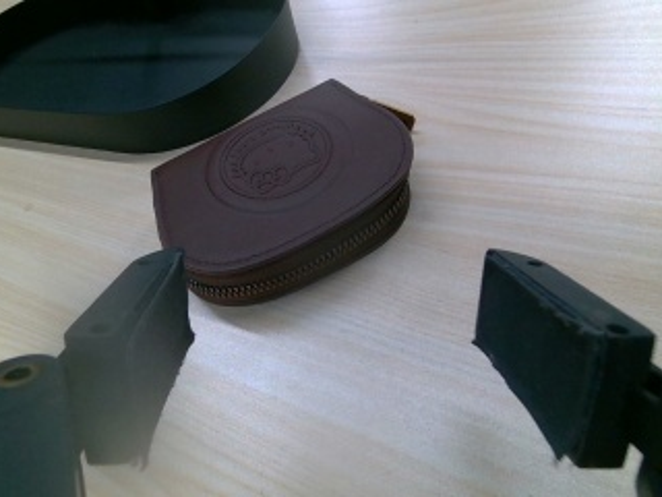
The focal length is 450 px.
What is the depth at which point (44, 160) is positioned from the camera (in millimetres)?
268

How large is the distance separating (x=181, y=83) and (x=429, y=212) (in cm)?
19.0

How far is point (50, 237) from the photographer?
0.225 meters

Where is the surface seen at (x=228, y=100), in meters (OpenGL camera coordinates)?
(-0.055, 0.079, -0.237)

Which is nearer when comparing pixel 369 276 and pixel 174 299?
pixel 174 299

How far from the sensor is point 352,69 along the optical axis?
0.256 metres

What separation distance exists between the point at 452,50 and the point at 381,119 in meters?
0.092

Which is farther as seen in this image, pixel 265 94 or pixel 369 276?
pixel 265 94

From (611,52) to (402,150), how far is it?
0.414 ft

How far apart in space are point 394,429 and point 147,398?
0.302 ft

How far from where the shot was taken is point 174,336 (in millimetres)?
86

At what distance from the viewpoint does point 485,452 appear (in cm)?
13.5

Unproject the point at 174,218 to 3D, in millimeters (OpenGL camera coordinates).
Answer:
(-62, 12, -175)

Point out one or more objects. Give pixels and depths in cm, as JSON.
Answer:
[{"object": "brown zip pouch", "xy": [290, 195], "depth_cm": 17.1}]

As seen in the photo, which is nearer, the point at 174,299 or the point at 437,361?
the point at 174,299

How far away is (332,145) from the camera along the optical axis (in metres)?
0.183

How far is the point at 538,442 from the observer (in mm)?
134

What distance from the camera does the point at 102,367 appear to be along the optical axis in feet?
0.208
